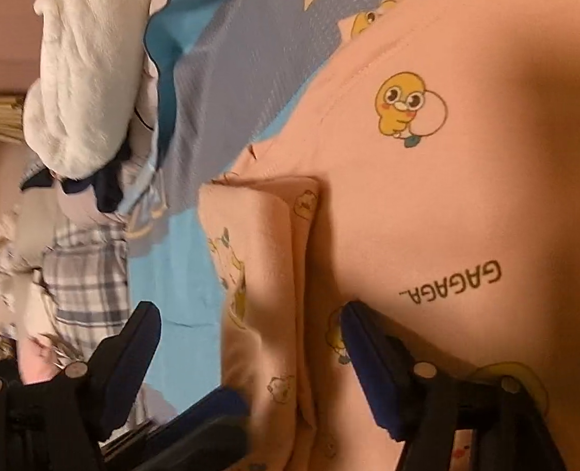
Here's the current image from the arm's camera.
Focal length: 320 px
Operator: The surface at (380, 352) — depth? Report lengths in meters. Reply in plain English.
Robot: The surface at (380, 352) sits about 0.090 meters away.
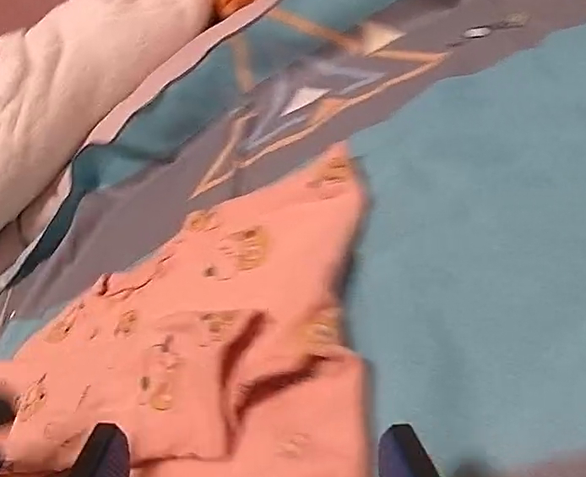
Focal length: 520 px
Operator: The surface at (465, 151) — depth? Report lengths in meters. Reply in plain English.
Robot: The surface at (465, 151) sits about 0.259 meters away.
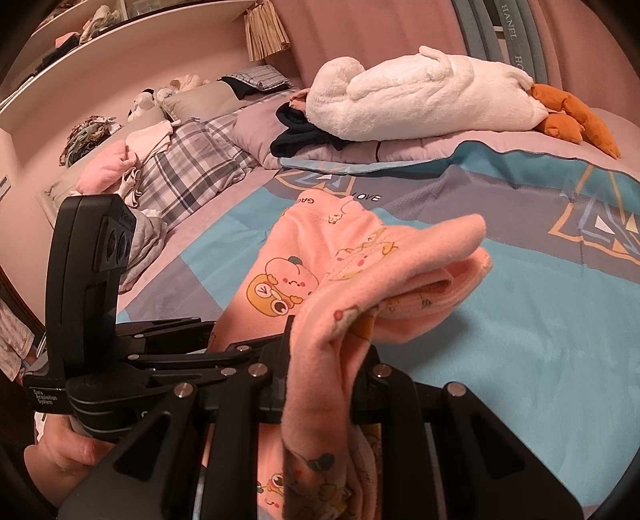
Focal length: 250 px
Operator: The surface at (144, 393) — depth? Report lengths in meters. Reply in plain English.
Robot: The surface at (144, 393) sits about 0.062 meters away.
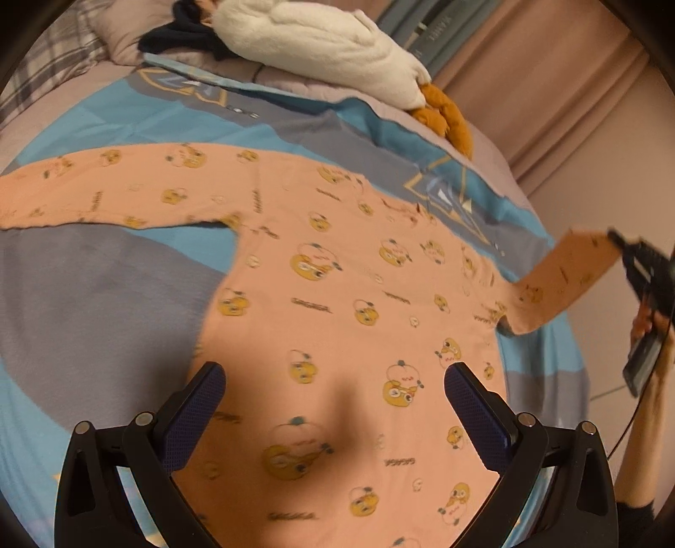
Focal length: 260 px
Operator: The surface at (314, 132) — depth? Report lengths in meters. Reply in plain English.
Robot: The surface at (314, 132) sits about 0.381 meters away.
